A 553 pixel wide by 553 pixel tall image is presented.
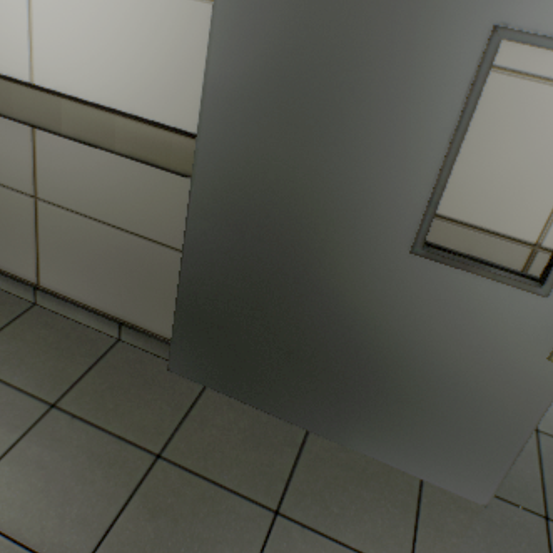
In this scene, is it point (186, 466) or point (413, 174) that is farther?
point (186, 466)

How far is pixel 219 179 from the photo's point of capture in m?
1.95

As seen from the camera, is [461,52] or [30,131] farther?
[30,131]

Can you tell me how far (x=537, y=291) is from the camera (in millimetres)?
1756

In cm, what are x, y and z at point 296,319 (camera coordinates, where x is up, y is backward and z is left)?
(-16, -214, -7)

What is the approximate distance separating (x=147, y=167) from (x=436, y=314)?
4.07 feet

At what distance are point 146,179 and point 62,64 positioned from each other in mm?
552

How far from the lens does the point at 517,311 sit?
182 cm

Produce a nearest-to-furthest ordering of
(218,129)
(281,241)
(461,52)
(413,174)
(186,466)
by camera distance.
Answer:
1. (461,52)
2. (413,174)
3. (218,129)
4. (281,241)
5. (186,466)

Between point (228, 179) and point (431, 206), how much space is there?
72 centimetres

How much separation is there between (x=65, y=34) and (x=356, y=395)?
182cm

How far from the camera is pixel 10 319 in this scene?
102 inches

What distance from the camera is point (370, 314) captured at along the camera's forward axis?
202 centimetres

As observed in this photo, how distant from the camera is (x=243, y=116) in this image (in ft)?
5.90

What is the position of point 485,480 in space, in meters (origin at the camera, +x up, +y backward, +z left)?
(-0.79, -2.21, -0.81)

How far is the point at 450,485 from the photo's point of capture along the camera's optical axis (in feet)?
7.48

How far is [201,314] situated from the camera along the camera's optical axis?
7.51ft

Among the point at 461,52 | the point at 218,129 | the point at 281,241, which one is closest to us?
the point at 461,52

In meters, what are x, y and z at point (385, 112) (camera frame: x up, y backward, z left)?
(0.51, -1.64, -0.33)

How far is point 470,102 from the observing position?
60.8 inches

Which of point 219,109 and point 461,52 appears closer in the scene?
point 461,52

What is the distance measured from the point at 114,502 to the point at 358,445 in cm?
100

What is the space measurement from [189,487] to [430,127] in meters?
1.54
